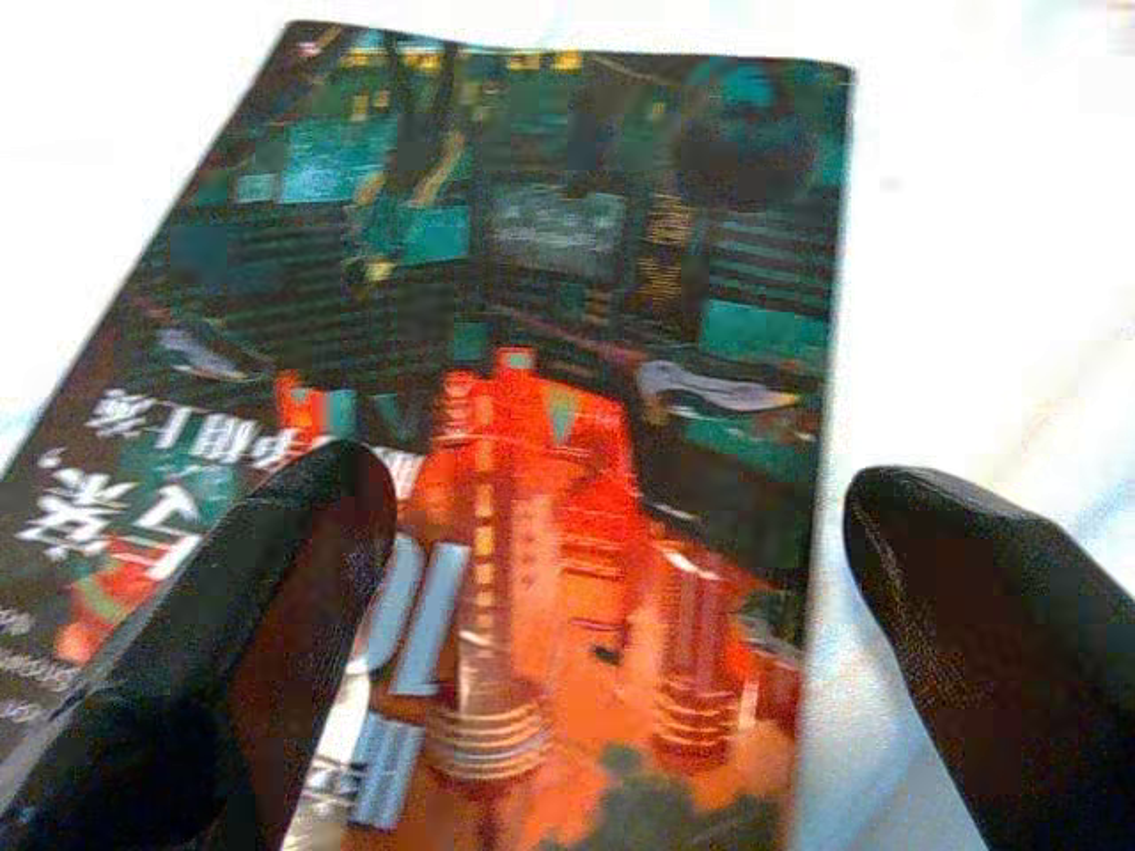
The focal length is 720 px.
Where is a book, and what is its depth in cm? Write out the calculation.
Position in the image: (534, 273)
Edges: (43, 415), (814, 475)
Apparent span = sqrt((814 - 43)**2 + (475 - 415)**2) = 773 px
Physical span ~ 14.1 cm
Depth = focal length * physical span / apparent span = 720 * 14.1 / 773 = 13.1 cm
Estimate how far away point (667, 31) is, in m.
0.18
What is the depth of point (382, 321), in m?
0.14
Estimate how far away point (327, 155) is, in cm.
16.8
